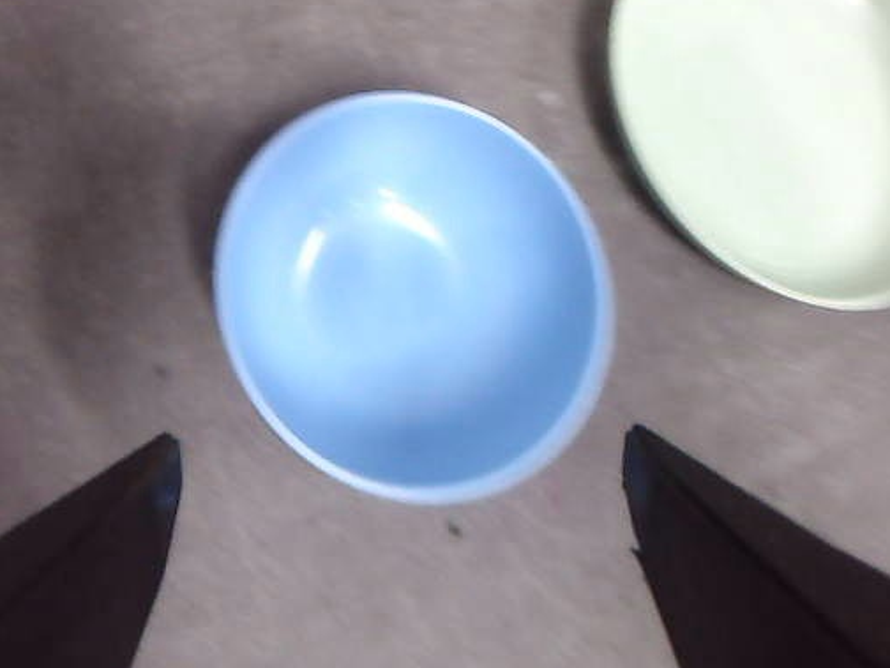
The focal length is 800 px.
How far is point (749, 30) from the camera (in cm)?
40.3
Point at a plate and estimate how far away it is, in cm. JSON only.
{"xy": [791, 101], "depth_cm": 39.9}
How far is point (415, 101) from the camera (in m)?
0.286
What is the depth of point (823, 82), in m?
0.407
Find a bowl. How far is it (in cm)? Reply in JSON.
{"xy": [414, 292], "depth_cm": 31.4}
